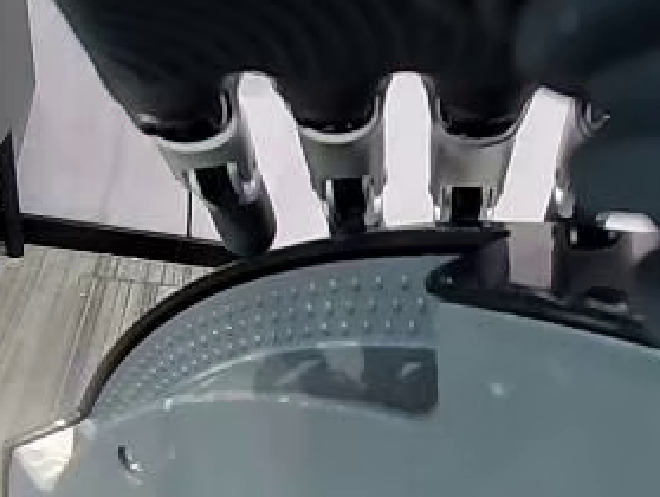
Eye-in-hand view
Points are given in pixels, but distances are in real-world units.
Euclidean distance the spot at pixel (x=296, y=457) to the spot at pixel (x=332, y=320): 28 mm
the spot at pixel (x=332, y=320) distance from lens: 126 mm
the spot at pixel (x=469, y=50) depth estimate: 79 mm
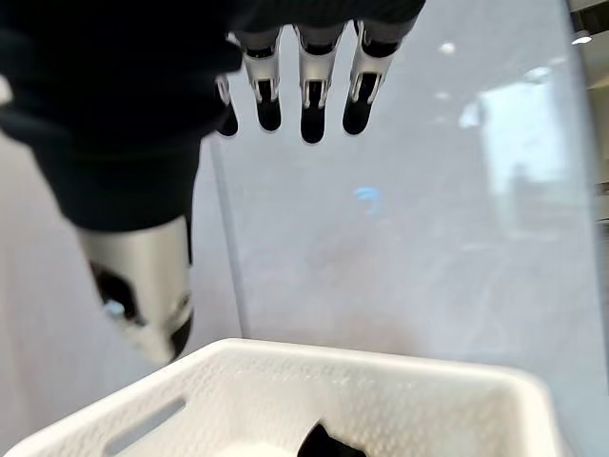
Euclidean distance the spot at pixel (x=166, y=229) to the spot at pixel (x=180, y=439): 367 mm
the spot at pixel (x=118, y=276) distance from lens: 96 mm
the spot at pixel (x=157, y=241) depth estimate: 93 mm
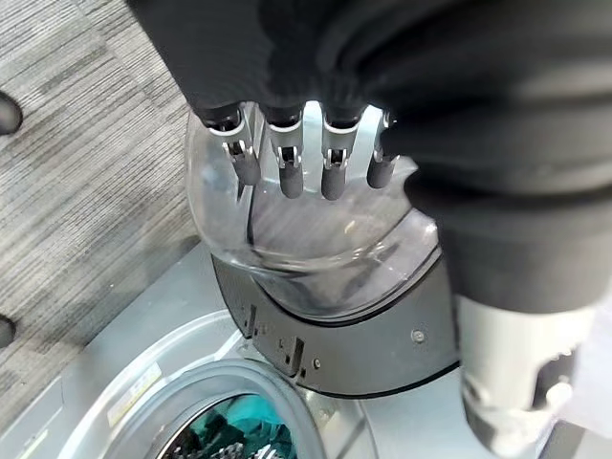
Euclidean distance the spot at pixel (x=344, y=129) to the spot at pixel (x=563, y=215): 96 mm
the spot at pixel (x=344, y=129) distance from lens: 130 mm
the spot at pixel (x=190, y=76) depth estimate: 79 mm
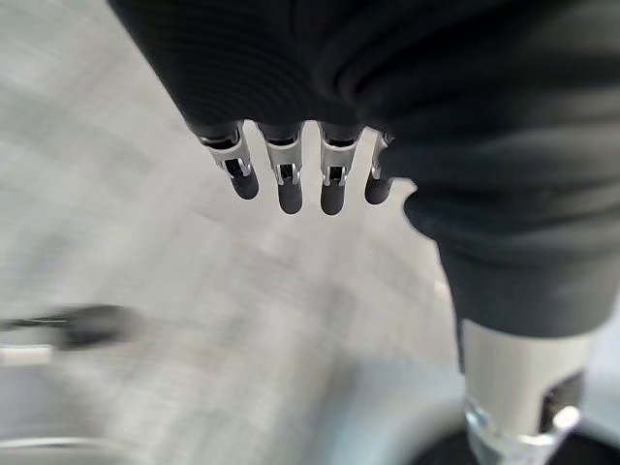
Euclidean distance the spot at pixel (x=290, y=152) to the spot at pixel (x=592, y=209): 111 mm
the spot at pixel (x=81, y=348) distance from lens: 453 mm
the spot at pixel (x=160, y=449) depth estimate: 487 mm
